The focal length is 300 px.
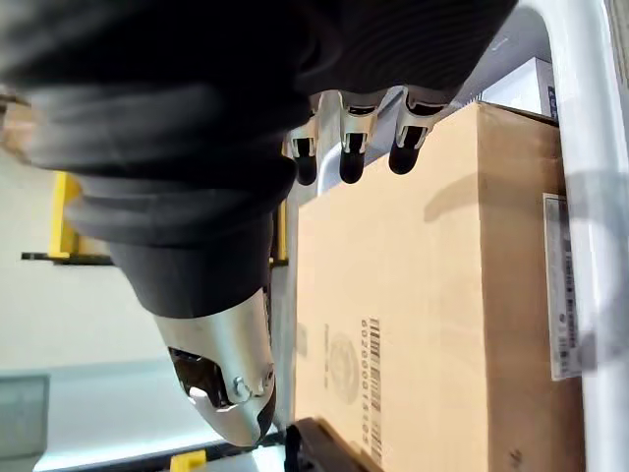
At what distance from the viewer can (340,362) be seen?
286mm

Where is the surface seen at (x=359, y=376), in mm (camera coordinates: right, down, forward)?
(44, 110, 256)

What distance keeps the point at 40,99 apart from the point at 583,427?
0.26m

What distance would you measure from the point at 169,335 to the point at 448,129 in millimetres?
192

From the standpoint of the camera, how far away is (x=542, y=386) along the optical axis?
0.531 ft

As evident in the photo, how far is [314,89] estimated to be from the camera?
6.2cm

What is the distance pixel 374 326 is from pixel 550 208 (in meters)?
0.14

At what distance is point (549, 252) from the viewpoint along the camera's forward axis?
0.563 feet

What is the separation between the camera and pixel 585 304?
0.15 m

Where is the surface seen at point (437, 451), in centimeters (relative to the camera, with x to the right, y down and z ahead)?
(7.7, 12.1, 17.7)

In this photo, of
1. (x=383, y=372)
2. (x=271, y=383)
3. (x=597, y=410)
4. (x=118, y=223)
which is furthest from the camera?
(x=383, y=372)

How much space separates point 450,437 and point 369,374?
0.267ft

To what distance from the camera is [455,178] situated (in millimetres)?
179

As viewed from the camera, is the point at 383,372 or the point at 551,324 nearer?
the point at 551,324

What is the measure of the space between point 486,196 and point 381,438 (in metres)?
0.19

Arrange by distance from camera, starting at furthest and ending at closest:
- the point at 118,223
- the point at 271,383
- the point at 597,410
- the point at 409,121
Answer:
the point at 597,410 > the point at 409,121 > the point at 271,383 > the point at 118,223

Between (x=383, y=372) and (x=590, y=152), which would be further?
(x=383, y=372)

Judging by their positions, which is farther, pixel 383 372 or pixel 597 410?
pixel 383 372

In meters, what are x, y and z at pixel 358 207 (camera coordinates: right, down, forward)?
(0.046, -0.037, 0.274)

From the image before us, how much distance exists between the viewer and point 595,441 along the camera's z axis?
5.69 inches

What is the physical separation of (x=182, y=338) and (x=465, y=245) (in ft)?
0.52

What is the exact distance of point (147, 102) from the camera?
4.3 centimetres

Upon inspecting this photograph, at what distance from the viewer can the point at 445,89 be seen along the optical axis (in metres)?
0.08
